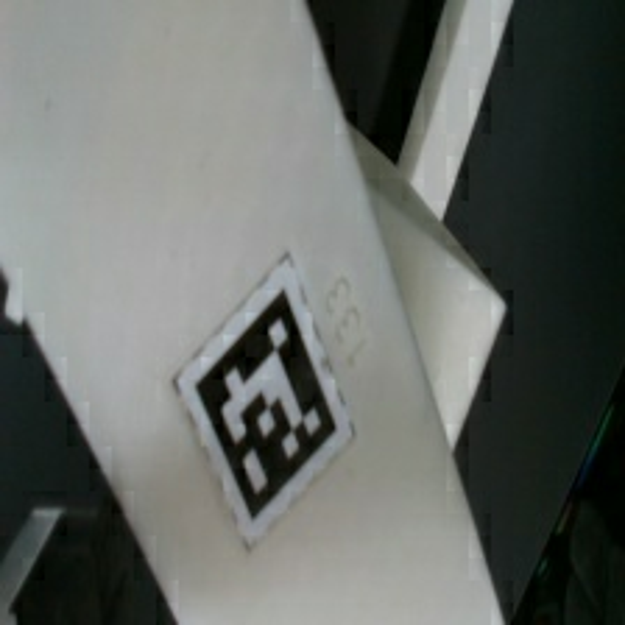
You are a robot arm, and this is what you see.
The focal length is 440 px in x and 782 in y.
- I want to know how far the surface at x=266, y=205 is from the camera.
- 7.8 centimeters
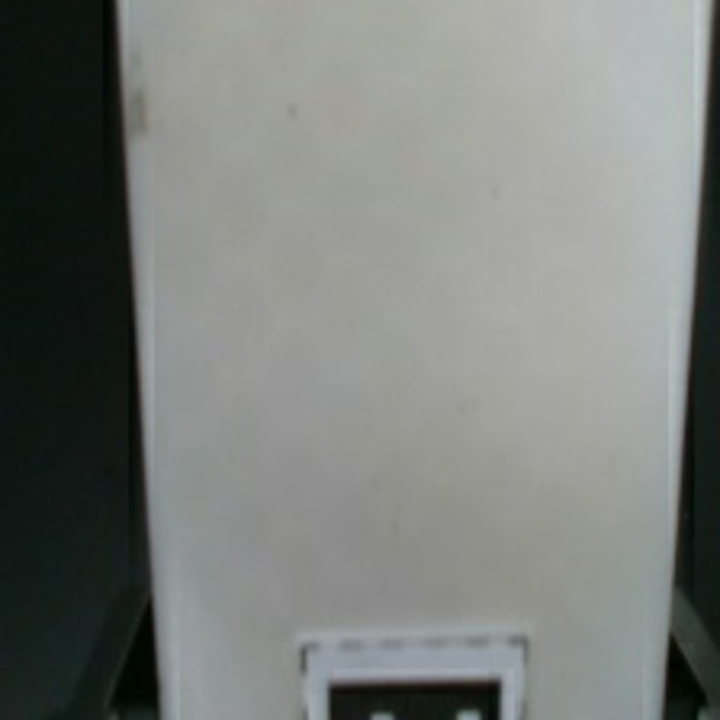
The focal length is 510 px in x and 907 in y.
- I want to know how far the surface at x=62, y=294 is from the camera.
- 22.2 centimeters
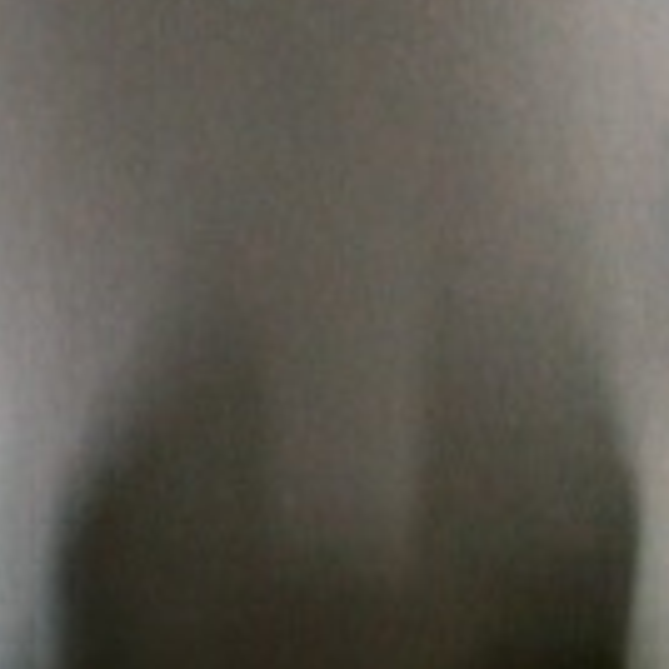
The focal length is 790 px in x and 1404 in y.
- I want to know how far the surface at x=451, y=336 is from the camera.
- 8.1 centimeters
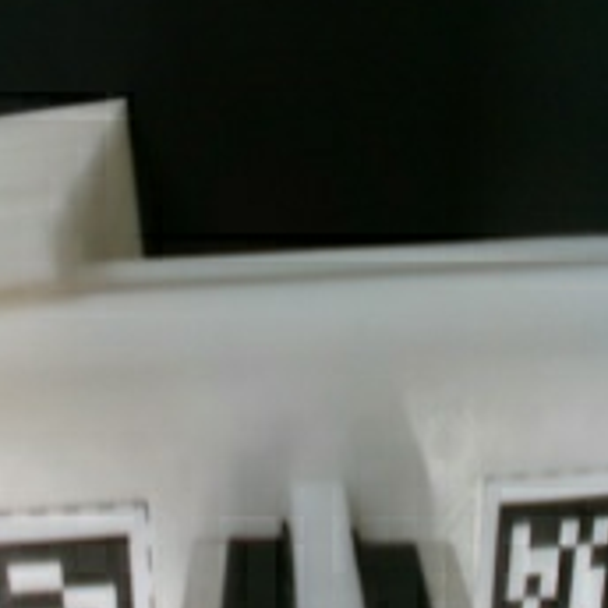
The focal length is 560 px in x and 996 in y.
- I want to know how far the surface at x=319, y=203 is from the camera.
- 13.2 centimeters
